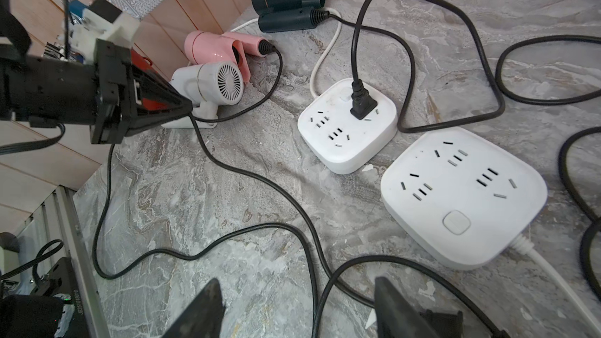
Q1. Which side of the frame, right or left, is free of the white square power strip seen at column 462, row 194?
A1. Left.

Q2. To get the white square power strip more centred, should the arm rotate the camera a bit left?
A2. No.

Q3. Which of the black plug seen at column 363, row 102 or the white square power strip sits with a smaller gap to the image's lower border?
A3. The white square power strip.

